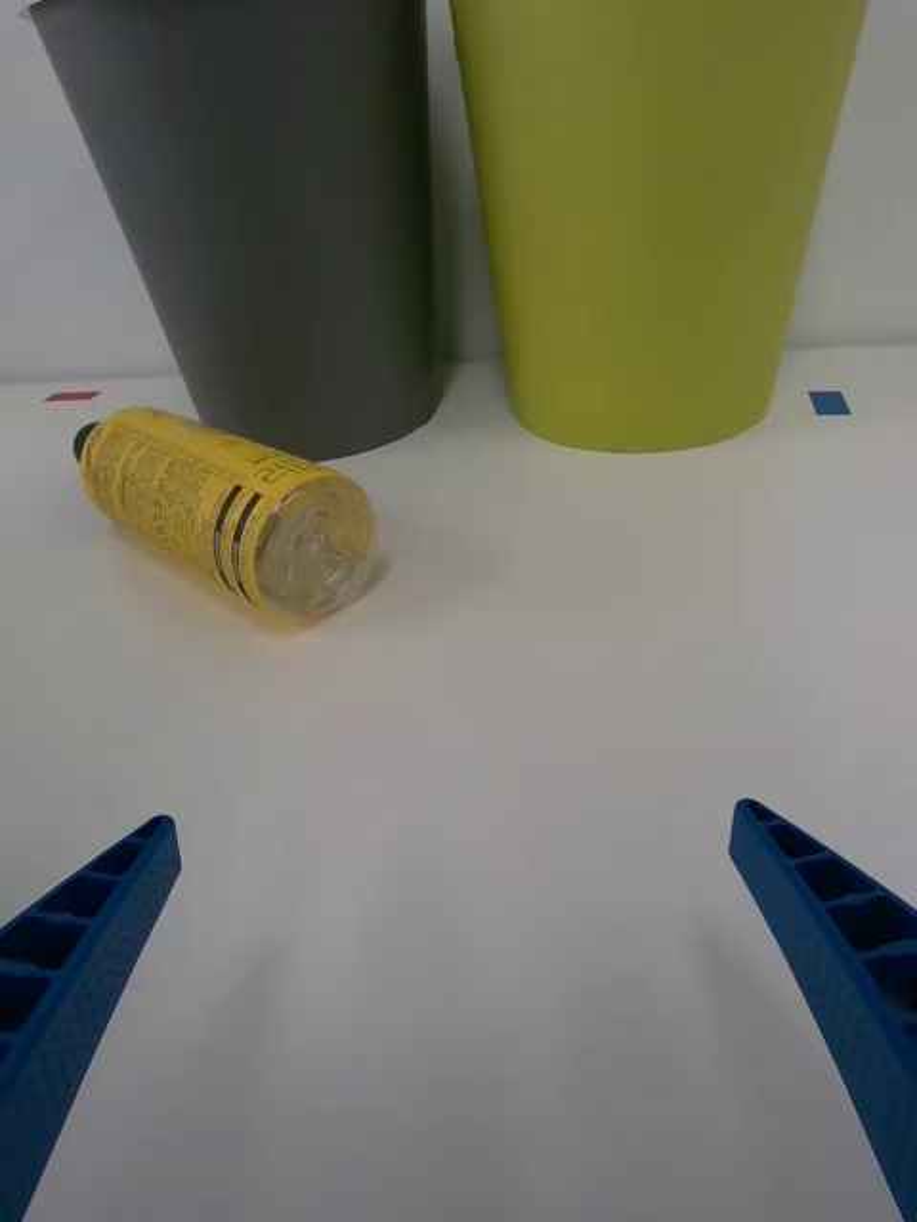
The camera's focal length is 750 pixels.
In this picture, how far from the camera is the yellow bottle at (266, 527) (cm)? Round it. Approximately 28 centimetres.
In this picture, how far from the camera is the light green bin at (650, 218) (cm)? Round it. Approximately 34 centimetres.
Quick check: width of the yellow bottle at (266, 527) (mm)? It's about 56 millimetres across.
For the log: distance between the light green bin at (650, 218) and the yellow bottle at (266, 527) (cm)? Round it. 23 centimetres
